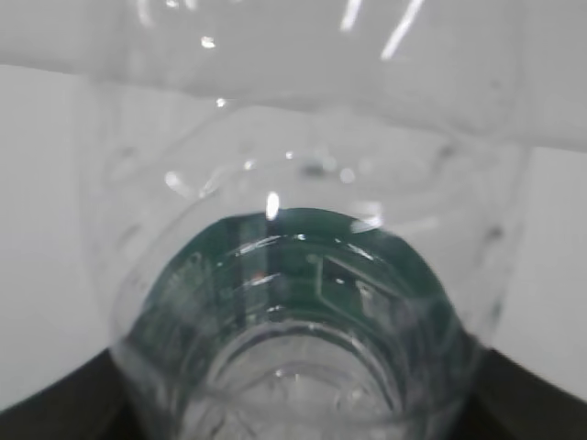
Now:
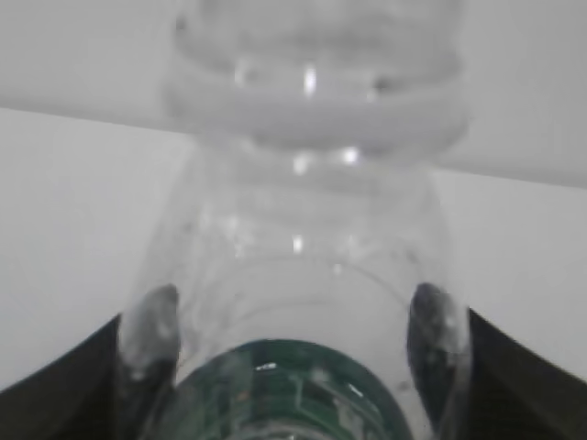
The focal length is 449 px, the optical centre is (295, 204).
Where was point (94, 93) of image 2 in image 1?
[64, 45]
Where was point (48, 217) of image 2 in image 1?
[20, 166]
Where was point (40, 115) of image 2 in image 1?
[8, 68]
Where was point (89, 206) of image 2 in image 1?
[61, 156]
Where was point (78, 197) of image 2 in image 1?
[50, 147]
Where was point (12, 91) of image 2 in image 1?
out of view
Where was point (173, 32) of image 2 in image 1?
out of view
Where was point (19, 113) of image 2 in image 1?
out of view
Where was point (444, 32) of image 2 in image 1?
out of view
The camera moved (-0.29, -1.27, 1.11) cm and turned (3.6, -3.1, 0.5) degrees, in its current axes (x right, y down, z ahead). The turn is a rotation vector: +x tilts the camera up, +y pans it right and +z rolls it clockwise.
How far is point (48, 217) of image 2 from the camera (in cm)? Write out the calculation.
In image 1: (20, 166)
Lens distortion: small
With the camera's turn undone = (20, 166) rotated by (-3.6, 3.1, -0.5) degrees = (53, 197)
Shift in y = 197 − 217 = -20 px
Pixels from centre = 197 − 204 = -7 px
Depth = (focal length × move down − pixels from centre × move ahead) ÷ shift = (449 × (-1.27) − (-7) × 1.11) ÷ (-20) = (-570.23 − (-7.77)) ÷ (-20) = -562.46 ÷ (-20) = 28.1 cm
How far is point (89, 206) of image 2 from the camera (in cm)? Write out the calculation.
In image 1: (61, 156)
Lens distortion: small
With the camera's turn undone = (61, 156) rotated by (-3.6, 3.1, -0.5) degrees = (92, 187)
Shift in y = 187 − 206 = -19 px
Pixels from centre = 187 − 204 = -17 px
Depth = (focal length × move down − pixels from centre × move ahead) ÷ shift = (449 × (-1.27) − (-17) × 1.11) ÷ (-19) = (-570.23 − (-18.87)) ÷ (-19) = -551.36 ÷ (-19) = 29.0 cm
